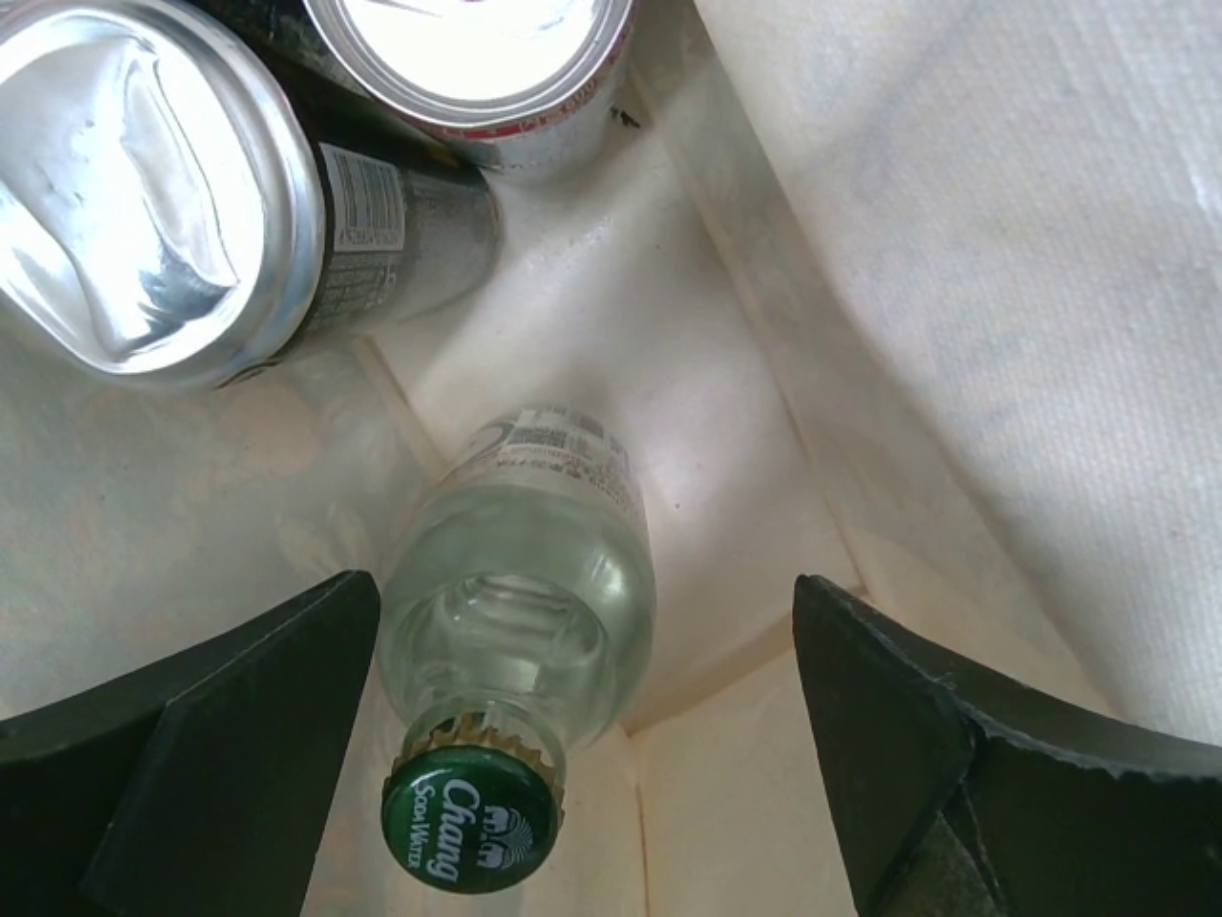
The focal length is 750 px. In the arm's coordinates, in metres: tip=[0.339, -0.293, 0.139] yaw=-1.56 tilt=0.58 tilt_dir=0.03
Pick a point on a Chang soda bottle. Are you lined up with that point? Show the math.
Chang soda bottle: at (520, 593)
Going straight down, the gripper lands at: (582, 584)
Offset right in the picture ~ -0.012 m
Offset up in the picture ~ 0.001 m
Picture right, in the arm's axes = (cos(yaw), sin(yaw)) = (cos(-1.56), sin(-1.56)) = (0.011, -1.000)
Picture up, in the arm's axes = (-sin(yaw), cos(yaw)) = (1.000, 0.011)
Move = offset right * picture right + offset up * picture up = -0.012 * (0.011, -1.000) + 0.001 * (1.000, 0.011) = (0.001, 0.012) m
Target = tip + move = (0.339, -0.293) + (0.001, 0.012) = (0.340, -0.281) m
Distance to move = sqrt(0.001**2 + 0.012**2) = 0.012 m
Lined up (within 0.02 m)? 0.012 < 0.02, so yes
